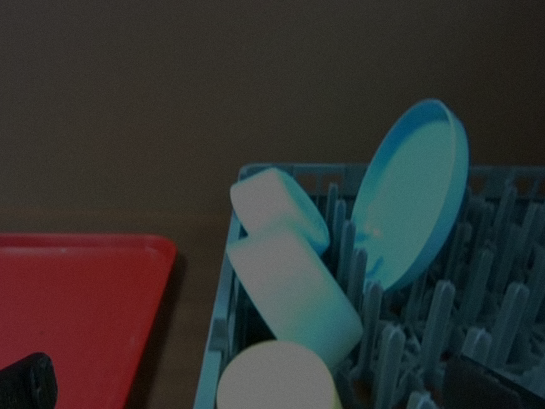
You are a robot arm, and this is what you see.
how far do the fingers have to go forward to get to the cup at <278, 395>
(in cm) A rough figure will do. 7 cm.
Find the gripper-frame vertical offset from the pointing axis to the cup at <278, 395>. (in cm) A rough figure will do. Down: 8 cm.
